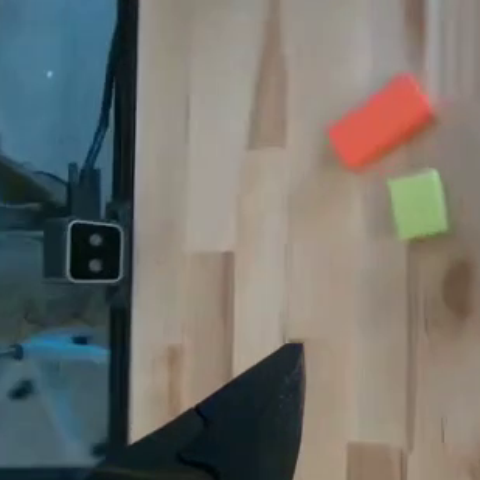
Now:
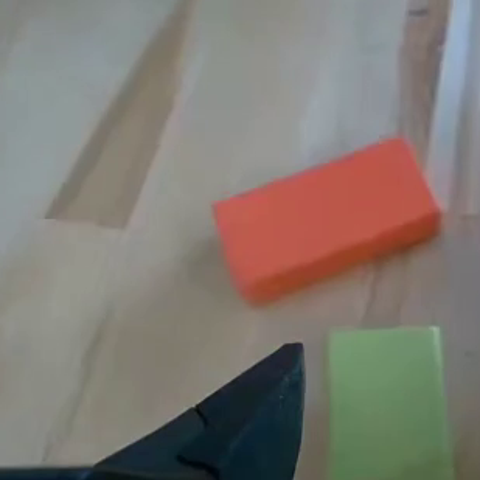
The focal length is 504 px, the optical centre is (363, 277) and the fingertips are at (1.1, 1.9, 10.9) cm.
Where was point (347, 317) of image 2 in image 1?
[397, 170]
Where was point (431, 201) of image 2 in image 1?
[426, 107]
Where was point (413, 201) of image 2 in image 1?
[418, 109]
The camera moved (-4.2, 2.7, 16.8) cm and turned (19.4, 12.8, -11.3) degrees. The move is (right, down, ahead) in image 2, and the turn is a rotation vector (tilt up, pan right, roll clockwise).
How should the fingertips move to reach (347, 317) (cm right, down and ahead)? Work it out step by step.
Match in image 1: (397, 170)
Lens distortion: small
Corrected for the turn = (397, 170) rotated by (-19.4, -12.8, 11.3) degrees = (287, 339)
Shift in x = 287 - 347 = -60 px
Pixels from centre = 287 - 363 = -76 px
Depth = (focal length * move right - pixels from centre * move ahead) / shift = (504 * (-4.2) - (-76) * 16.8) / (-60) = (-2116.8 - (-1276.8)) / (-60) = -840 / (-60) = 14.0 cm
Right of the camera = (x - centre x) * depth / focal length = (347 - 363) * 14.0 / 504 = -0.4 cm
Down from the camera = (y - centre y) * depth / focal length = (317 - 277) * 14.0 / 504 = 1.1 cm
From the fingertips = (right, down, depth) - fingertips = (-0.4, 1.1, 14.0) - (1.1, 1.9, 10.9) = (-1.5, -0.8, 3.1) cm
Would closing now pinch that exact spot? no
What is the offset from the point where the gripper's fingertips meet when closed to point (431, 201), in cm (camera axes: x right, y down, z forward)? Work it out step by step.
Match in image 1: (426, 107)
Lens distortion: small
Corrected for the turn = (426, 107) rotated by (-19.4, -12.8, 11.3) degrees = (326, 288)
Shift in x = 326 - 431 = -105 px
Pixels from centre = 326 - 363 = -37 px
Depth = (focal length * move right - pixels from centre * move ahead) / shift = (504 * (-4.2) - (-37) * 16.8) / (-105) = (-2116.8 - (-621.6)) / (-105) = -1495.2 / (-105) = 14.2 cm
Right of the camera = (x - centre x) * depth / focal length = (431 - 363) * 14.2 / 504 = 1.9 cm
Down from the camera = (y - centre y) * depth / focal length = (201 - 277) * 14.2 / 504 = -2.1 cm
From the fingertips = (right, down, depth) - fingertips = (1.9, -2.1, 14.2) - (1.1, 1.9, 10.9) = (0.8, -4.0, 3.3) cm
Would closing now pinch that exact spot? no
